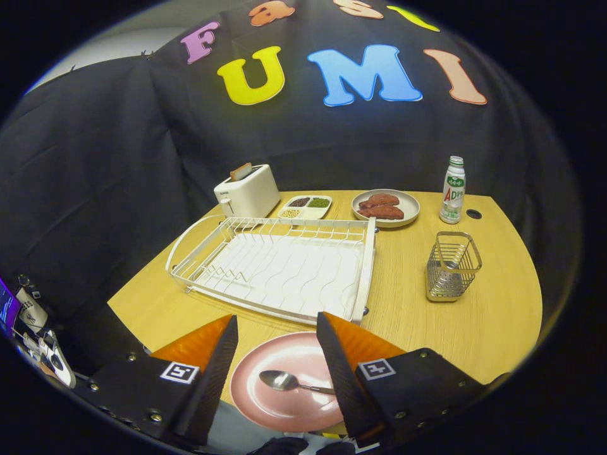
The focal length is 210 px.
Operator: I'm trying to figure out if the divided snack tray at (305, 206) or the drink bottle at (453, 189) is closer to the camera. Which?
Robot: drink bottle
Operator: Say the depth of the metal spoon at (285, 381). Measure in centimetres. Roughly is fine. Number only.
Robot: 19
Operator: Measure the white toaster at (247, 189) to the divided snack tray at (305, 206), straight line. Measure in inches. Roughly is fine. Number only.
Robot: 8
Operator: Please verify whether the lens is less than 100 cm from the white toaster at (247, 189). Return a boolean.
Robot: true
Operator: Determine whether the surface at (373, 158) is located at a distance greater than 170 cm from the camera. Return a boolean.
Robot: false
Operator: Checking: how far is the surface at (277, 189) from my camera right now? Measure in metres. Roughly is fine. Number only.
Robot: 0.73
